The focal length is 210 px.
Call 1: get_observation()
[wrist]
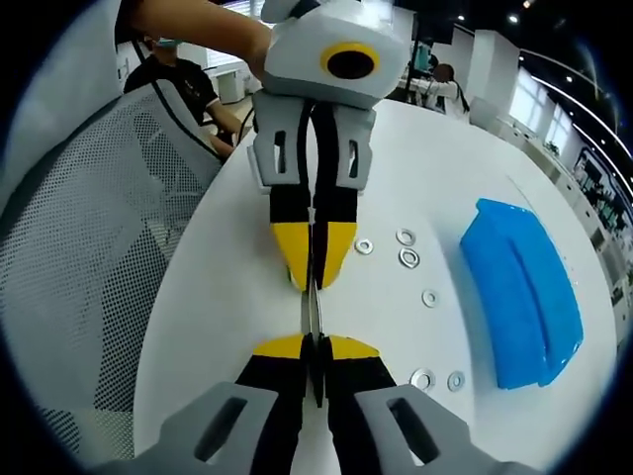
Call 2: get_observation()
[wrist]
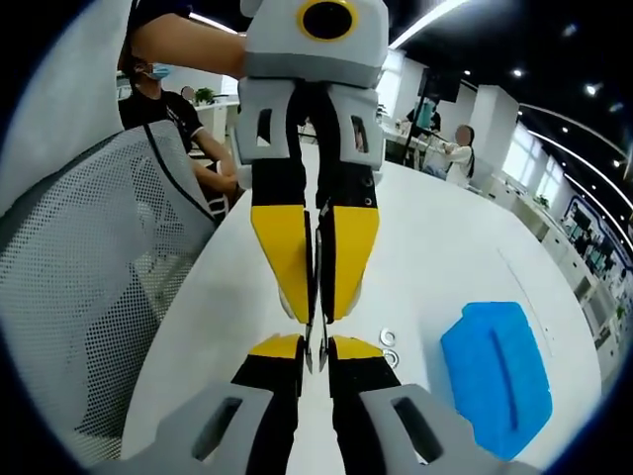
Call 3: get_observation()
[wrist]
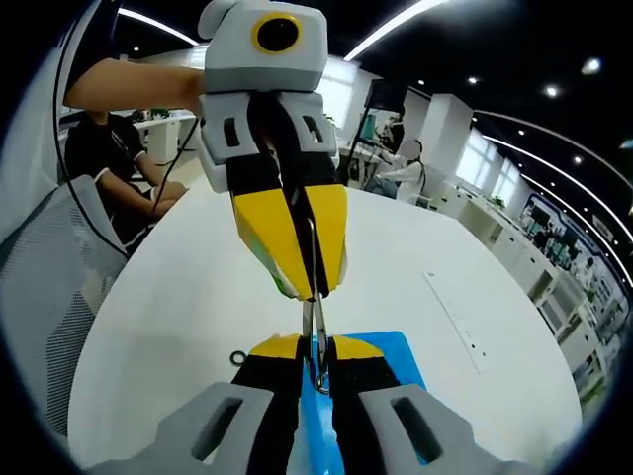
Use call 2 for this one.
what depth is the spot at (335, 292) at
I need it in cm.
It's roughly 8.0 cm from the lens.
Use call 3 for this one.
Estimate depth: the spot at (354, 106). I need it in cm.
It's roughly 360.0 cm from the lens.
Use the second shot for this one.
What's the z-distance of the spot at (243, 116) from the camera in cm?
The spot at (243, 116) sits about 8.4 cm away.
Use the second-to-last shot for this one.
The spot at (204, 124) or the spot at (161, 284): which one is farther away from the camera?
The spot at (204, 124).
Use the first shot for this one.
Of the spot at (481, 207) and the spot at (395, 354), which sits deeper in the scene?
The spot at (481, 207).
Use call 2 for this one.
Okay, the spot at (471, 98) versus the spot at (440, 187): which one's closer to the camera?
The spot at (440, 187) is closer.
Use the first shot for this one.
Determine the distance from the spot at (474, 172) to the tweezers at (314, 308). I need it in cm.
Roughly 37.1 cm.
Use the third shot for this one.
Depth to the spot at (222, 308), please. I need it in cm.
Approximately 23.6 cm.
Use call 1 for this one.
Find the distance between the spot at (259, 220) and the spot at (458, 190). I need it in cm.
Estimated: 26.5 cm.
